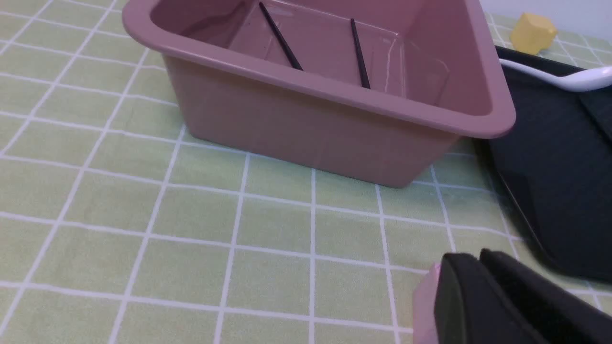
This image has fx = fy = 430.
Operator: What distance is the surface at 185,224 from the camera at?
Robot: 25.4 cm
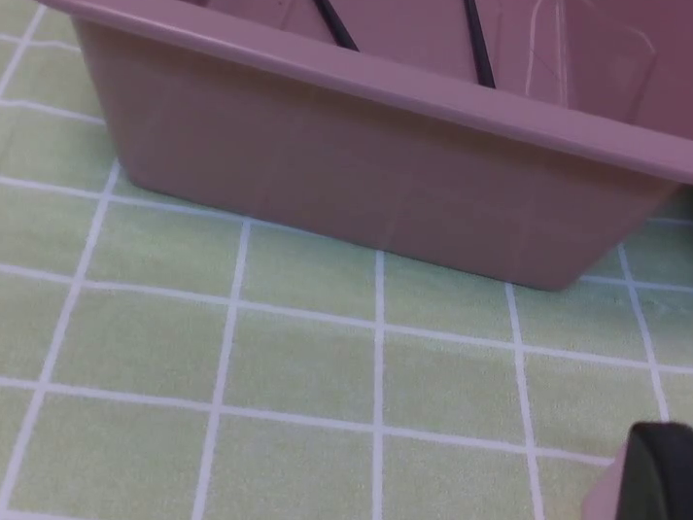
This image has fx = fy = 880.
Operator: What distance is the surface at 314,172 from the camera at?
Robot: 27.4 cm
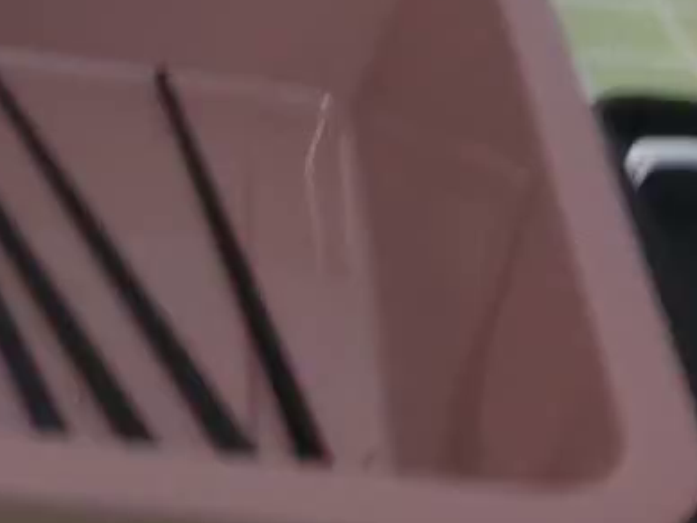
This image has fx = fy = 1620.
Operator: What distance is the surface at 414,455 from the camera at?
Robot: 39.2 cm
